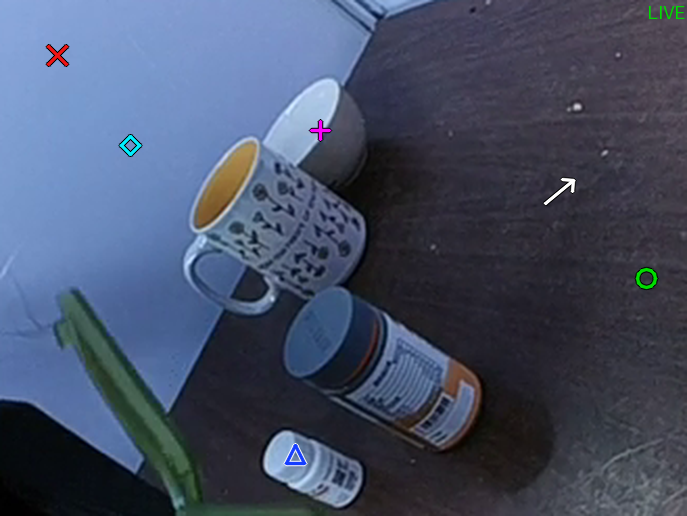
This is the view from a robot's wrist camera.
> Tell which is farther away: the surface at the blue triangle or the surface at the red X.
the surface at the red X
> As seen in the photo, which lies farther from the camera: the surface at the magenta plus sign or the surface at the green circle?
the surface at the magenta plus sign
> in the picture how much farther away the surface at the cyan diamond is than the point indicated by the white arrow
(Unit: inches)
roughly 11 inches
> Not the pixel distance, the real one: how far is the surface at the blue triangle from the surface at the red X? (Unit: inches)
roughly 19 inches
